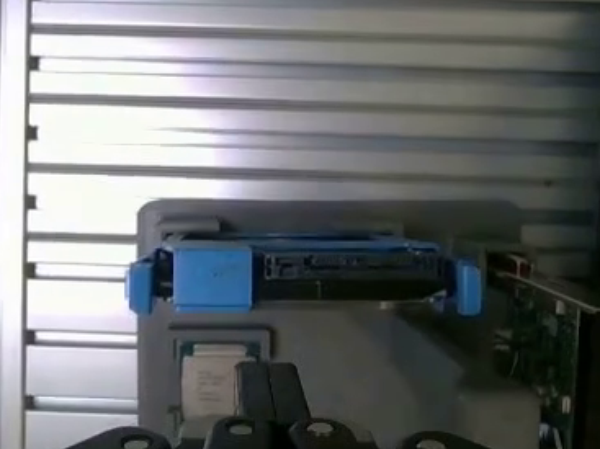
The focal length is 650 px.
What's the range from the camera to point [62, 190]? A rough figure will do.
0.36 m

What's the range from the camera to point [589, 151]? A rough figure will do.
0.39 m

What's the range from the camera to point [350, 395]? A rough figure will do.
0.38 m

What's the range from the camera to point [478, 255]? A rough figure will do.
0.35 m

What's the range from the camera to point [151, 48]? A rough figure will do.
0.36 m

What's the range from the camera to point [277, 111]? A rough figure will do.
0.37 m

